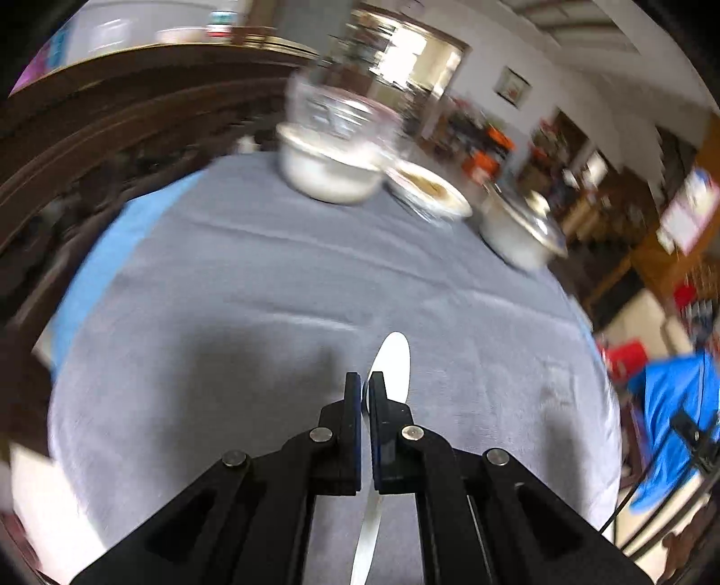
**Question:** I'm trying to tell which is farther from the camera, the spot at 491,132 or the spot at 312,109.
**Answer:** the spot at 491,132

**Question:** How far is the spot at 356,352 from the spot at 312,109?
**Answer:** 30.2 centimetres

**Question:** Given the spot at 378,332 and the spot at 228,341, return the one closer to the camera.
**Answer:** the spot at 228,341

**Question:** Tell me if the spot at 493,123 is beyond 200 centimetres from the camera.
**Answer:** yes

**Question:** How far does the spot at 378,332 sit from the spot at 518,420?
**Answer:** 18.7 centimetres

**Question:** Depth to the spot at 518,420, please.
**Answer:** 25.0 centimetres

